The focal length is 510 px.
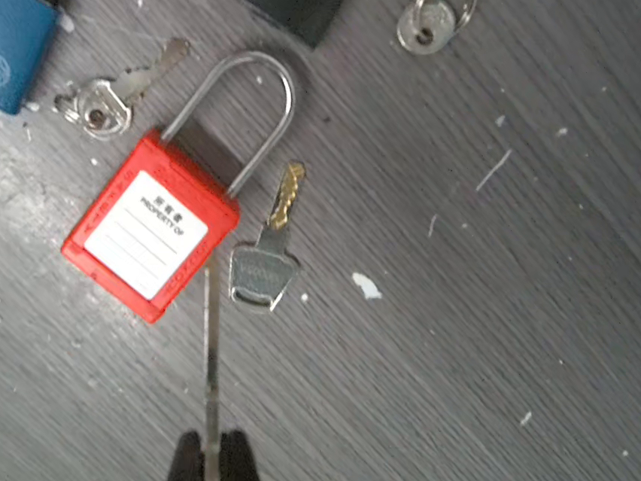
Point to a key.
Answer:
[211, 360]

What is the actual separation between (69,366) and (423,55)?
163 millimetres

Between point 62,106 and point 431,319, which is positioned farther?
point 431,319

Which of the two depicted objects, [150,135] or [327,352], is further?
[327,352]

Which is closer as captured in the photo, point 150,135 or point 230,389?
point 150,135

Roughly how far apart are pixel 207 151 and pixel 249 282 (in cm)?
4.7

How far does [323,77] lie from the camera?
166 millimetres

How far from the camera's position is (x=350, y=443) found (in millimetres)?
214

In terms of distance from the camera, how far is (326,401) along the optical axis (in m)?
0.206

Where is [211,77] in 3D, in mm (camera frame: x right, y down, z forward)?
(-34, -47, 148)

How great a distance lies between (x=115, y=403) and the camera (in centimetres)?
18.9

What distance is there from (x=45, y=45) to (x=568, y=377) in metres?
0.218

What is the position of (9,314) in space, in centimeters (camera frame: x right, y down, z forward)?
(-11.3, 2.6, 17.0)

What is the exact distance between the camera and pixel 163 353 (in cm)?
18.7

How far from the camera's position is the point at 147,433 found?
196mm

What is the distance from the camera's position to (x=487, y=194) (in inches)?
7.52

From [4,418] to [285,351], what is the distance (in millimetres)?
110

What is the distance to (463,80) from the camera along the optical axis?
6.93 inches
